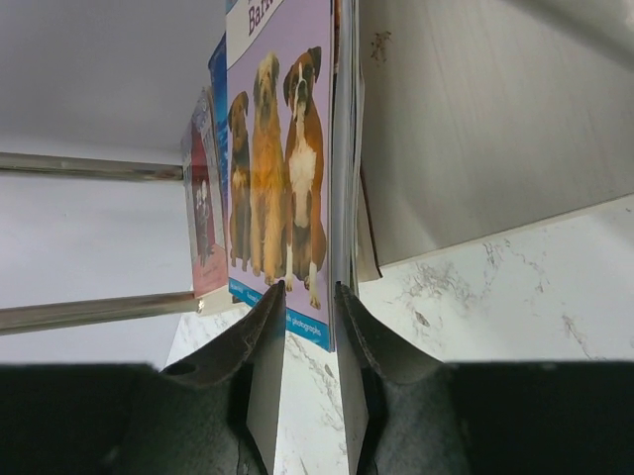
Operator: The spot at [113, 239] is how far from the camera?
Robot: around 56.0 centimeters
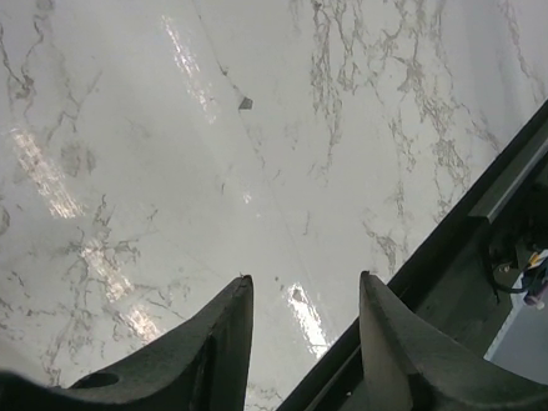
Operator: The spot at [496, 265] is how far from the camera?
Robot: around 42.5 centimeters
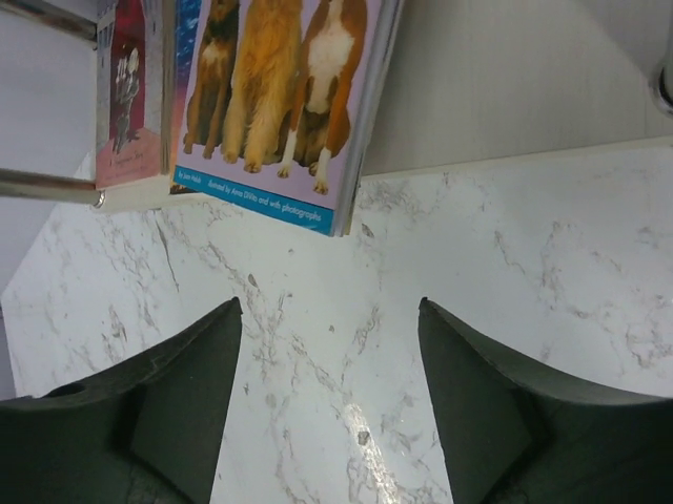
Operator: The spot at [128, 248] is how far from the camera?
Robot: around 50.8 centimeters
